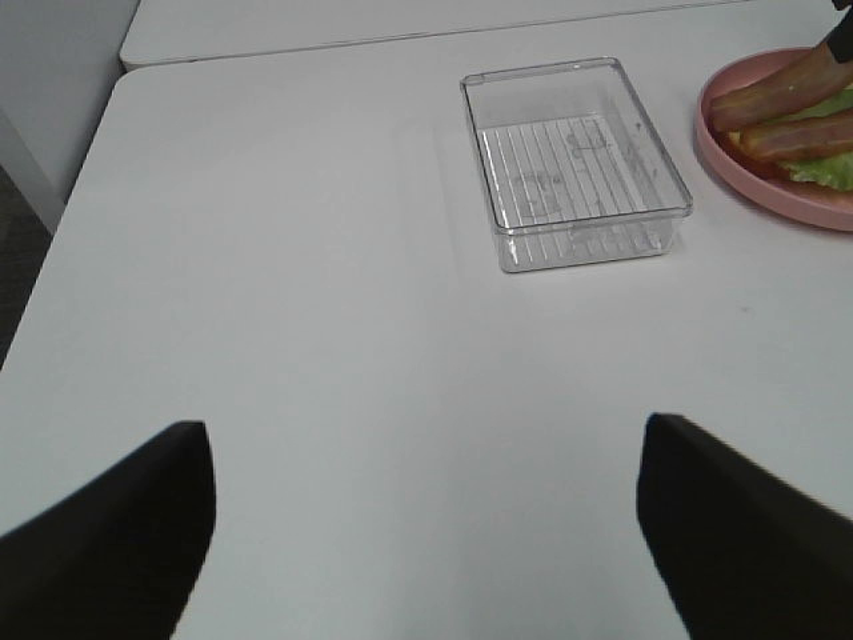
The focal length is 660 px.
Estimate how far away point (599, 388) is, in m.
0.409
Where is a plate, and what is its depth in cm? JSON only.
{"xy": [816, 206], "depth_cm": 46.5}
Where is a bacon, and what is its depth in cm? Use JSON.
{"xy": [804, 83], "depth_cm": 48.9}
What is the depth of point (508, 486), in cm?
37.2
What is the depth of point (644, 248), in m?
0.474
